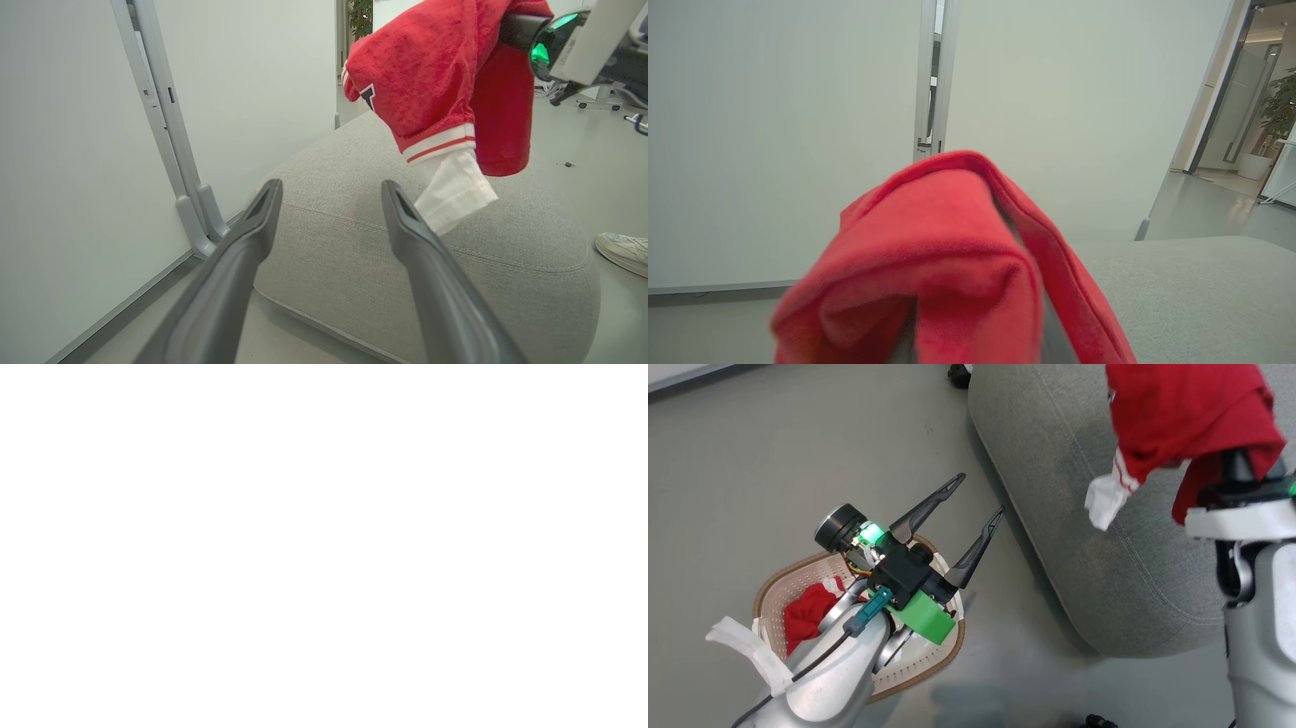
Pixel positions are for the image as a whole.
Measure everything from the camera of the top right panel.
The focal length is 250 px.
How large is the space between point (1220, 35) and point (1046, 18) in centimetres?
68.2

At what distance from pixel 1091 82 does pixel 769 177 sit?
91.1 centimetres

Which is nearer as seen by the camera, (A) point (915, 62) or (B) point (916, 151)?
(A) point (915, 62)

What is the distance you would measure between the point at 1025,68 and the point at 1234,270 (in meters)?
0.660

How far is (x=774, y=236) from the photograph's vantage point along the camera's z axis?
63.4cm

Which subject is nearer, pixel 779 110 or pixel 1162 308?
pixel 1162 308

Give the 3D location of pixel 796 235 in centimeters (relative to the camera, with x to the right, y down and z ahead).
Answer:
(-46.5, 14.2, 65.1)

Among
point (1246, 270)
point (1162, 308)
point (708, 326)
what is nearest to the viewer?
point (1162, 308)

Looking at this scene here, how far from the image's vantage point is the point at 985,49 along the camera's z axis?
0.629 meters

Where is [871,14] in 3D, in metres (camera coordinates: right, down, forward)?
(-0.216, -0.366, 0.529)

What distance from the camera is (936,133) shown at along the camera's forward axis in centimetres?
67.6

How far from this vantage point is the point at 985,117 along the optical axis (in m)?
0.696

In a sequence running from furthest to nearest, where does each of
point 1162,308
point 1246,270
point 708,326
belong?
1. point 708,326
2. point 1246,270
3. point 1162,308

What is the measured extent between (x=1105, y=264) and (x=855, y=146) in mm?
613

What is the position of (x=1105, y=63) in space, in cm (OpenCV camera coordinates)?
(40.9, -36.0, 74.0)

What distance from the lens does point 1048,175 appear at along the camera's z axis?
83.0 centimetres

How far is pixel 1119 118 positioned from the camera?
2.729 ft

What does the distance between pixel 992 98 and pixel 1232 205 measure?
321.7 cm

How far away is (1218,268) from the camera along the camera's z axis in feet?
1.603

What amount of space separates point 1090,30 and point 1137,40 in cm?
18.2

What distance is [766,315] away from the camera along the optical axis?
637 millimetres

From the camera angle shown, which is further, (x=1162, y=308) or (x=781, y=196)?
(x=781, y=196)

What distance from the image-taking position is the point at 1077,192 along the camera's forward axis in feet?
2.947
